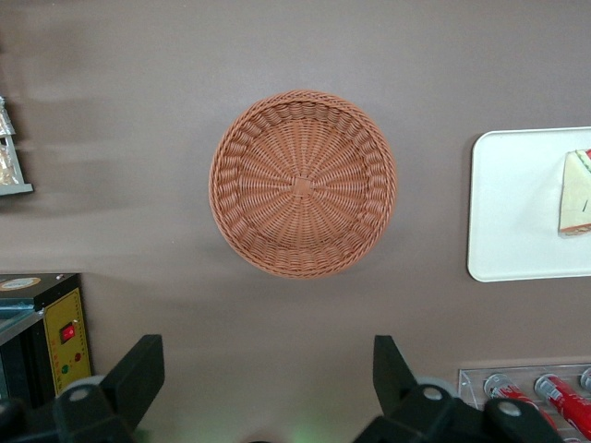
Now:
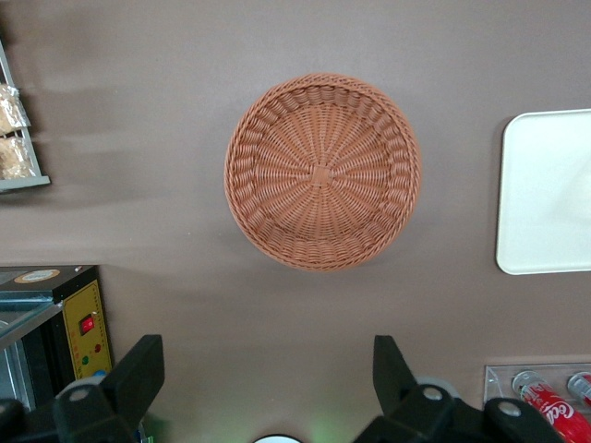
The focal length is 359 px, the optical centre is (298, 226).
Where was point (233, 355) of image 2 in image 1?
[215, 363]
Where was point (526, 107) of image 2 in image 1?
[492, 126]
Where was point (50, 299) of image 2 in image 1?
[31, 307]
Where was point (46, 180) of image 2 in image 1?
[29, 188]
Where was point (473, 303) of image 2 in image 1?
[446, 309]
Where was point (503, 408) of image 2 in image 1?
on the gripper
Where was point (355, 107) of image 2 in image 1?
[334, 122]
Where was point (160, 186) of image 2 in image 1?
[144, 195]
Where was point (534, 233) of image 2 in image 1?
[502, 242]
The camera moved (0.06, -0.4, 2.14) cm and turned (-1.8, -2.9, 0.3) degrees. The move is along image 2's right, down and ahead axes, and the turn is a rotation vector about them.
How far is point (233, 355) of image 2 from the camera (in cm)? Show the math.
Same point in image 1: (215, 363)
Lens distortion: small
With the camera's turn undone = (215, 363) rotated by (1.8, 2.9, -0.3) degrees = (235, 349)
Parallax in y = 349 - 355 = -6 px, too small to triangulate
Estimated depth ~ 66.4 cm
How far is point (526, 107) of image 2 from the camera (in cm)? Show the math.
Same point in image 1: (492, 126)
Lens distortion: small
With the camera's turn undone = (492, 126) rotated by (1.8, 2.9, -0.3) degrees = (518, 109)
Parallax in x = 518 - 526 = -8 px, too small to triangulate
Estimated depth ~ 55.6 cm
